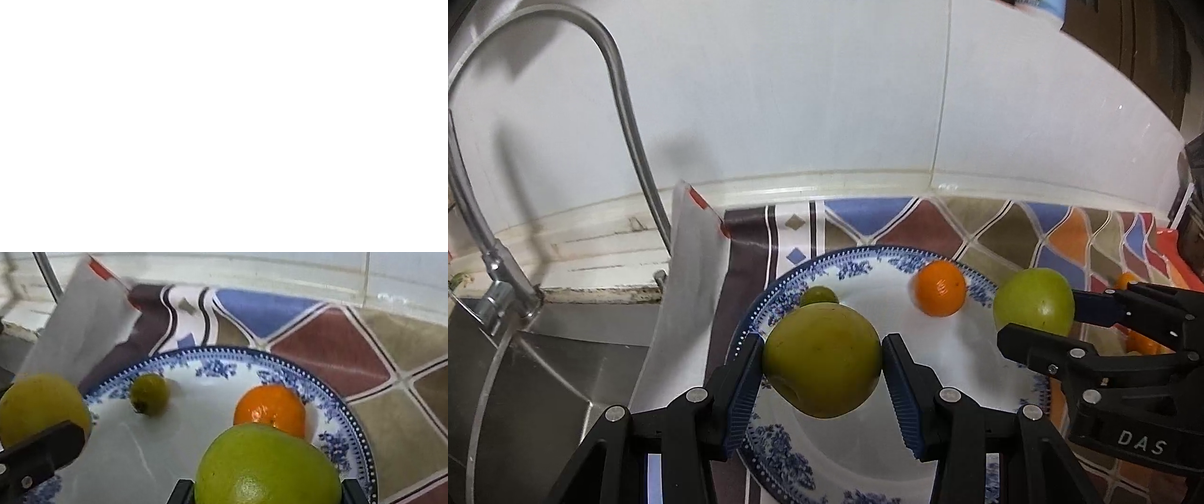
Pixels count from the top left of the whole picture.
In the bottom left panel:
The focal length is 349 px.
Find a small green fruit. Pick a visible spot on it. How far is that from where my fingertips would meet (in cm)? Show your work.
Where the fingertips would meet: at (270, 489), depth ≈ 12.9 cm
Small green fruit: at (148, 392), depth ≈ 21.9 cm
Ahead = object depth - fingertip depth = 21.9 - 12.9 = 9.0 cm
Right of the fingertips ≈ -7.9 cm
Down from the fingertips ≈ -3.7 cm
Straight-line distance = √(ahead² + right² + down²) = √(9.0² + (-7.9)² + (-3.7)²) = 12.5 cm
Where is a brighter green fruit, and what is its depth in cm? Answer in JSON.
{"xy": [268, 494], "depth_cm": 9.1}
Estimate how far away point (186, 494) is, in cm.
10.5
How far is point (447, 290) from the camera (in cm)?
20.7
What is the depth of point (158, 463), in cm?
20.4
